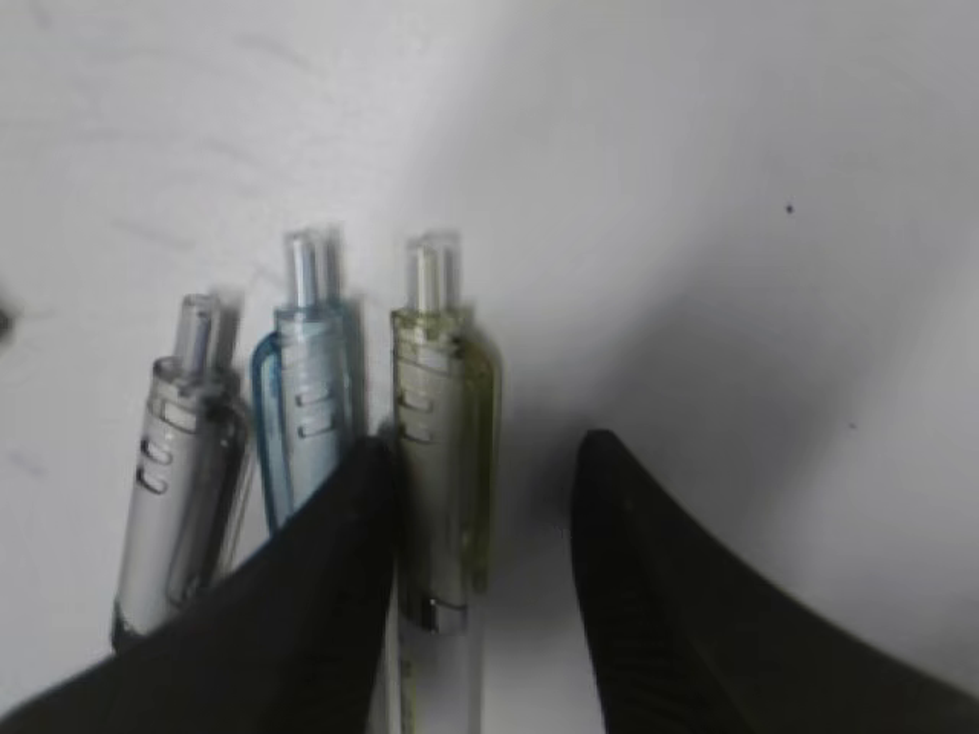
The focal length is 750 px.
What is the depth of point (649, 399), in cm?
10.2
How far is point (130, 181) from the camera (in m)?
0.095
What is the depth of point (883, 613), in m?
0.110
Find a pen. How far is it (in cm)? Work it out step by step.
Pixel: (195, 428)
Edges: (137, 468), (237, 484)
Size in the image = √((237 - 137)² + (484 - 468)²) = 101 px
True size ≈ 1.4 cm
Depth = focal length × true size / size in the image = 750 × 1.4 / 101 = 10.4 cm
